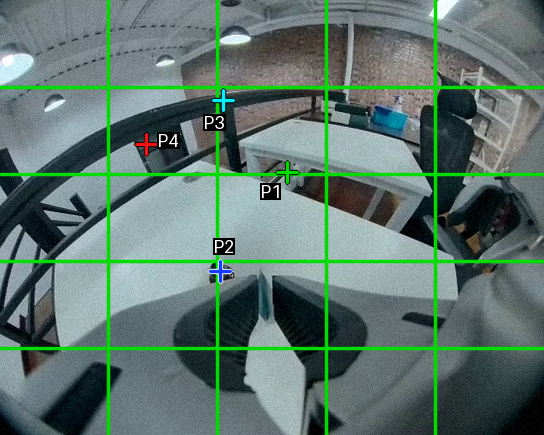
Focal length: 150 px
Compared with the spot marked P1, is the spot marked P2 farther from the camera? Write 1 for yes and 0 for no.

0

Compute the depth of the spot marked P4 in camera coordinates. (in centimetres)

About 374.0 cm

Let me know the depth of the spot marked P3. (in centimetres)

About 52.5 cm

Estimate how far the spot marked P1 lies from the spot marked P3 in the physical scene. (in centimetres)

About 87.0 cm

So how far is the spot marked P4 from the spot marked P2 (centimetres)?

About 608.4 cm

